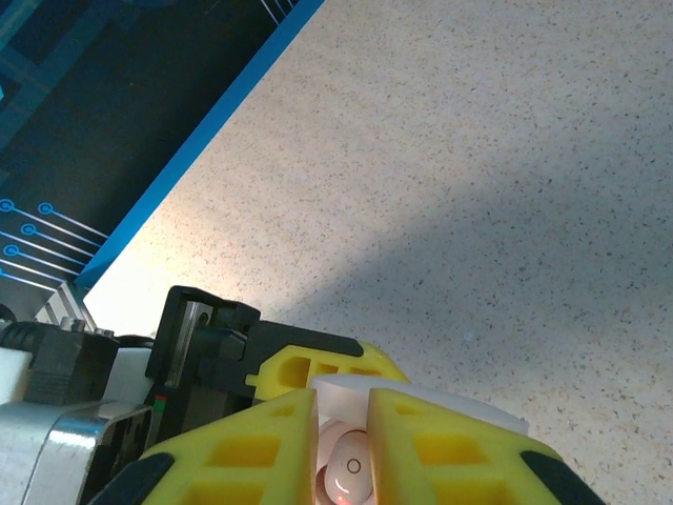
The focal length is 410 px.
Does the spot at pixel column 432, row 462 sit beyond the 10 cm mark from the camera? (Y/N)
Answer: N
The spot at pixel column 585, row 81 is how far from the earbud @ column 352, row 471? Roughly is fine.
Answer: approx. 41 cm
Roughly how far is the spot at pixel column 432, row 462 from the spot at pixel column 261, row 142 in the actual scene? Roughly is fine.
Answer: approx. 52 cm
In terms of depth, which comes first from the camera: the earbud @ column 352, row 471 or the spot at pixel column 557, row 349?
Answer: the earbud @ column 352, row 471
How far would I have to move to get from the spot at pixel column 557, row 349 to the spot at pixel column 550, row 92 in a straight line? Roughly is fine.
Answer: approx. 24 cm
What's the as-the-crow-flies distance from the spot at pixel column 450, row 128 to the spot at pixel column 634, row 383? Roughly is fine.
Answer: approx. 28 cm
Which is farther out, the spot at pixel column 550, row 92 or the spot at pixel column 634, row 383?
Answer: the spot at pixel column 550, row 92
